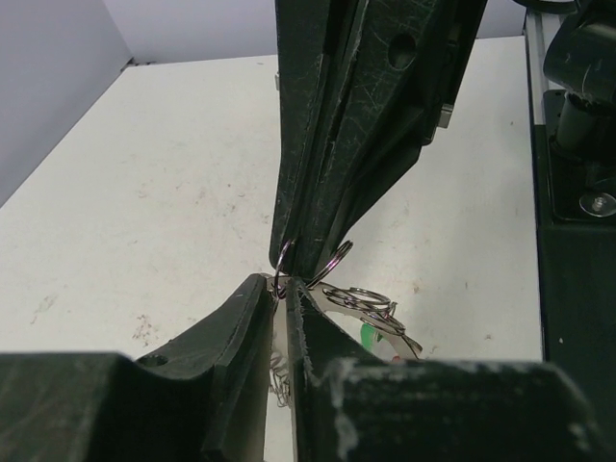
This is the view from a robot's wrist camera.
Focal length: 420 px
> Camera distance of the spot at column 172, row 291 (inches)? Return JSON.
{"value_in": 16.9}
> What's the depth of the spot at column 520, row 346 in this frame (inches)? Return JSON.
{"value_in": 12.9}
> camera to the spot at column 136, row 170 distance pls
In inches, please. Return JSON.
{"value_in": 22.9}
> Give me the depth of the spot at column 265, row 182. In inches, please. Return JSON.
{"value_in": 20.0}
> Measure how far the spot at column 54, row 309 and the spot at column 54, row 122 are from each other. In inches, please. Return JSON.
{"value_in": 16.2}
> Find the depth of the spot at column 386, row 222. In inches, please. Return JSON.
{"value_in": 16.9}
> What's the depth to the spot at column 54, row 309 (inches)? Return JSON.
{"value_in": 17.6}
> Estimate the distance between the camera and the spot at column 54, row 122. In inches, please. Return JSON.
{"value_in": 27.8}
